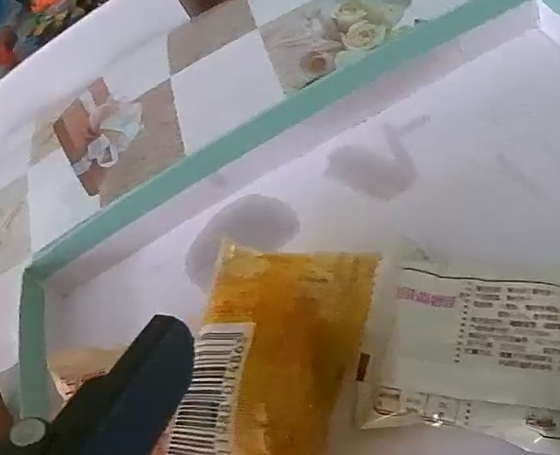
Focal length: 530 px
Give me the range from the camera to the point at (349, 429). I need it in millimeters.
The depth is 172 millimeters.
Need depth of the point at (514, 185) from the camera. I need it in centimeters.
Looks like 18.6 centimeters.
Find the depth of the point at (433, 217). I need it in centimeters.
I'd say 19.6 centimeters.
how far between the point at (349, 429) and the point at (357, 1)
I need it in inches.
They're about 8.9 inches apart.
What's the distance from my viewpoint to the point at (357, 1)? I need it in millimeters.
The depth is 279 millimeters.
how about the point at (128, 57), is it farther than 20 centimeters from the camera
Yep.
